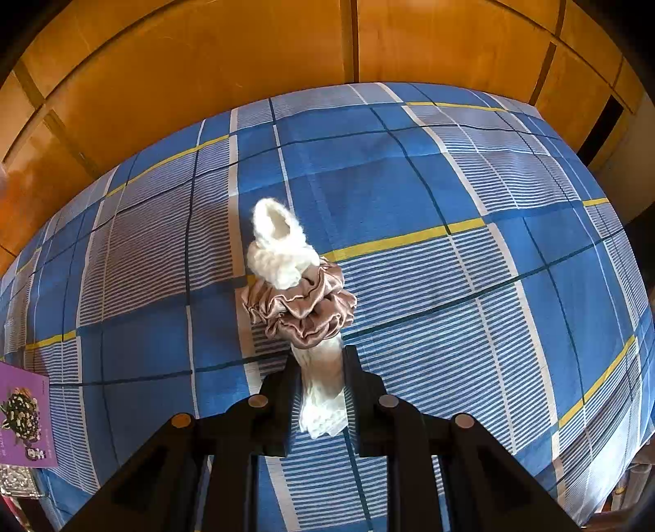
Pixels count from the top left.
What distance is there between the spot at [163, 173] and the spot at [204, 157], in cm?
roughly 4.7 centimeters
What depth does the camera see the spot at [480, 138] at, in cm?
Somewhere near 17.7 centimeters.
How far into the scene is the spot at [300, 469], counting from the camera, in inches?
The depth is 4.1 inches.
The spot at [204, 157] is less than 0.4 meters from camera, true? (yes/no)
yes
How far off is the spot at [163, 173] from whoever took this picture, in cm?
The camera is 19.0 centimeters from the spot at [163, 173].
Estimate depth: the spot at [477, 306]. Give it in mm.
I'd say 125 millimeters.
